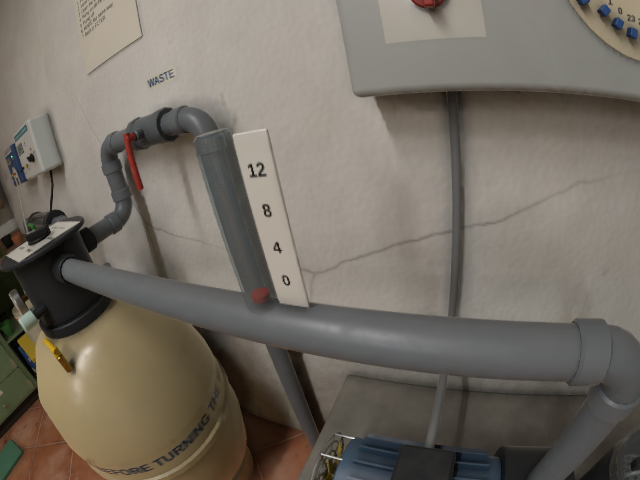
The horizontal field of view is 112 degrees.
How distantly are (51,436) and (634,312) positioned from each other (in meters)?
2.479

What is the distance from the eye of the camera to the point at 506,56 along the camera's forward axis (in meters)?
0.298

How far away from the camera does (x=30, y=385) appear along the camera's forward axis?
52.51 inches

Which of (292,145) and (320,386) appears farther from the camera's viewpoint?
(320,386)

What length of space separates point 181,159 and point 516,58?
2.285ft

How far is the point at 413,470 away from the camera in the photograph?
383 mm

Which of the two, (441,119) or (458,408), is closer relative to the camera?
(441,119)

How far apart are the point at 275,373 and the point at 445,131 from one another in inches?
35.21

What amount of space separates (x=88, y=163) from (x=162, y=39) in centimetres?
57.5

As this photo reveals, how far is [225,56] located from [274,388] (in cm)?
103.6

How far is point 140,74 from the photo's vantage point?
63.0 centimetres

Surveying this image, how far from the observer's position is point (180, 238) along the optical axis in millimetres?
855

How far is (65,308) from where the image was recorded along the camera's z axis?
21.98 inches

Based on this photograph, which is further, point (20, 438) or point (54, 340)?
point (20, 438)

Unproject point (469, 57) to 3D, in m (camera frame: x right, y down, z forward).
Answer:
(0.178, -0.217, 0.317)

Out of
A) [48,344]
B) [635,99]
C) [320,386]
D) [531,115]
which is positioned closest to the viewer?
[635,99]

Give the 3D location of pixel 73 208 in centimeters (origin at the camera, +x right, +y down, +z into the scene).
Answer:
(-103.1, -13.2, 108.9)

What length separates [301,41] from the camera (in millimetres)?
475

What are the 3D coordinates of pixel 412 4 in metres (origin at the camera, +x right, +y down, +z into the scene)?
(0.111, -0.282, 0.309)

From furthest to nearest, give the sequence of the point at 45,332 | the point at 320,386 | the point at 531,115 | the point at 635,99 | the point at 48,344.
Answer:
1. the point at 320,386
2. the point at 45,332
3. the point at 48,344
4. the point at 531,115
5. the point at 635,99

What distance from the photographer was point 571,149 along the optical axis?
0.388 m

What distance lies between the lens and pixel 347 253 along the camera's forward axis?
657 mm

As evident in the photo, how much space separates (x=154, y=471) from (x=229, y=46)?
977 millimetres
